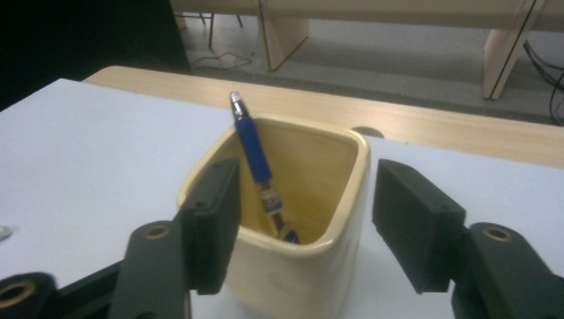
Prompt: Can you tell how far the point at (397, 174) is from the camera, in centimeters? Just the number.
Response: 8.7

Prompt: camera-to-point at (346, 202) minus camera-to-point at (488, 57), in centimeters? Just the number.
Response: -141.2

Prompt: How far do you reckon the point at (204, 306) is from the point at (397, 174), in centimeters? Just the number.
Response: 18.6

